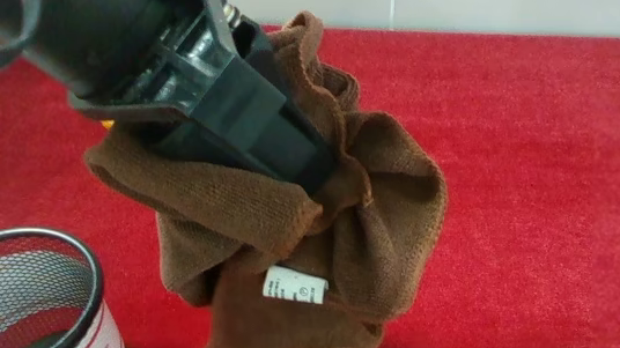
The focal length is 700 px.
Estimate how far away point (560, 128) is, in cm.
58.5
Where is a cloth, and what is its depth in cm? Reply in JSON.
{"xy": [229, 222], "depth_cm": 23.3}
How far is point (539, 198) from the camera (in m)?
0.530
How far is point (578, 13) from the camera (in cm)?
68.2
